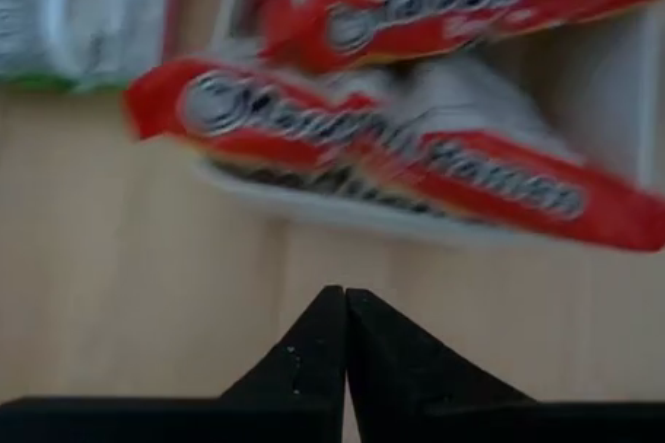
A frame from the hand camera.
**Question:** Say the move that gets the fingers lined up with the red packets at (404, 152). [millimeters] No need to be exact. Write numbers in words.
**Answer:** right: seventeen millimetres, then up: thirty millimetres

**Question:** Forward distance along the approach axis, fingertips to the red packets at (404, 152), in millimeters? No need to be exact. Write numbers in words.
**Answer:** thirty-six millimetres

